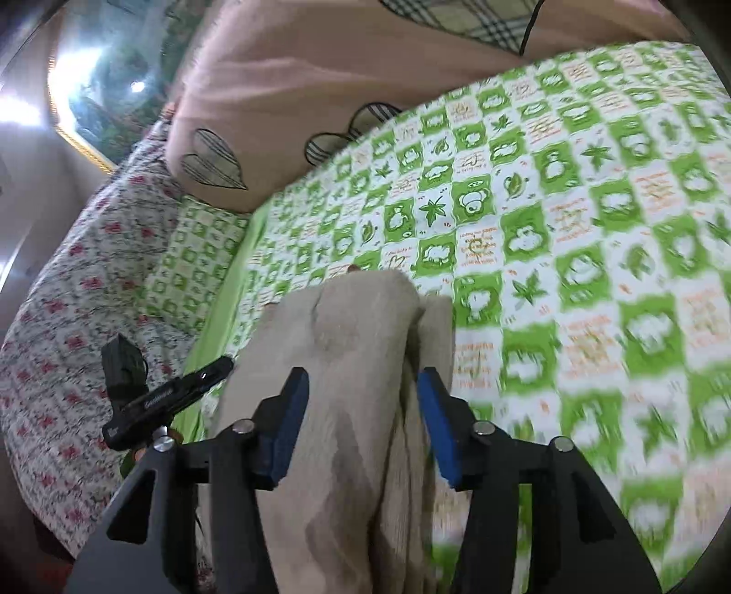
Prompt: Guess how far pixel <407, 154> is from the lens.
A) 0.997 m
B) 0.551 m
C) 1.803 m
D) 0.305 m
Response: D

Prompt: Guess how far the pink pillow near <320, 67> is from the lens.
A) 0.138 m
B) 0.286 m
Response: B

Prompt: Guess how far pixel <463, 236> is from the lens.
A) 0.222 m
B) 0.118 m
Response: A

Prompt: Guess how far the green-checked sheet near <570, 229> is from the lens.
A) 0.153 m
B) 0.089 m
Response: A

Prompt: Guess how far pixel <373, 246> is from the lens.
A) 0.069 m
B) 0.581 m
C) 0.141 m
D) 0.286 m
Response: D

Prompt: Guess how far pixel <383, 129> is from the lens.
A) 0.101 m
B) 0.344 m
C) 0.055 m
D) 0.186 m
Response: B

